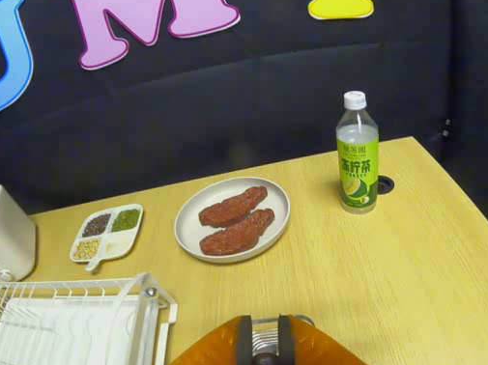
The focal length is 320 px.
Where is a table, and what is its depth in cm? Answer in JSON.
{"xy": [434, 287], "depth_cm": 34.7}
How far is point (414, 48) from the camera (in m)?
0.65
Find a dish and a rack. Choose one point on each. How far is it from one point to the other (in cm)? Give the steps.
Dish: at (232, 219), depth ≈ 51.5 cm
Rack: at (57, 345), depth ≈ 35.5 cm
Offset in the image plane ≈ 34.7 cm
Depth offset = 51.5 - 35.5 = 16.0 cm
Total distance = sqrt(offset in the image plane^2 + depth offset^2) = sqrt(34.7^2 + 16.0^2) = 38.2 cm
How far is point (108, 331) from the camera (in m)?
0.37
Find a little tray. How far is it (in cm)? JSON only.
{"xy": [107, 231], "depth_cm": 56.5}
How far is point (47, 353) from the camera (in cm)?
34.1
